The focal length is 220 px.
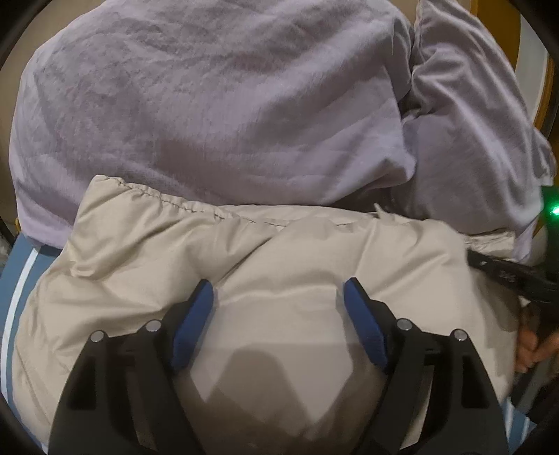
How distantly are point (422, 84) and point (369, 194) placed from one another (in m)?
0.150

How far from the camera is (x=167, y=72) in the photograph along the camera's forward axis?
11.4 cm

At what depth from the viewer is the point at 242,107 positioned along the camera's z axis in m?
0.138

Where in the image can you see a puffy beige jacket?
(245, 266)

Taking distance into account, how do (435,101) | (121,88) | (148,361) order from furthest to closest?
(435,101) → (121,88) → (148,361)

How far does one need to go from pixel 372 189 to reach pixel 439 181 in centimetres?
8.5

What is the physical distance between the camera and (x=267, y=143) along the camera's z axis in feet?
0.515

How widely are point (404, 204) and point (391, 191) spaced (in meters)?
0.024

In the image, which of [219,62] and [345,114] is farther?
[345,114]

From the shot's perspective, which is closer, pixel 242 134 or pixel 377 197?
pixel 242 134

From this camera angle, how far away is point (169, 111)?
12.9 centimetres

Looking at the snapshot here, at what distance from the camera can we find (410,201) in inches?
8.89

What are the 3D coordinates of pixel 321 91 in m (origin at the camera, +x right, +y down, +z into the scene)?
(0.035, -0.111, 0.145)

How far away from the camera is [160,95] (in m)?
0.121

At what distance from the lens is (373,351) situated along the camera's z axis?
2.94 inches

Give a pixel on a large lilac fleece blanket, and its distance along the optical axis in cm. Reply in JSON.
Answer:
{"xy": [210, 105], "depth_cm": 13.3}

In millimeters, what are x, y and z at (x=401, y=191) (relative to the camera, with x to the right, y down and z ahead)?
(149, -46, 226)

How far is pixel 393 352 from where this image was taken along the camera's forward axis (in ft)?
0.213

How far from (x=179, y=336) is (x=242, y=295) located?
0.161 ft
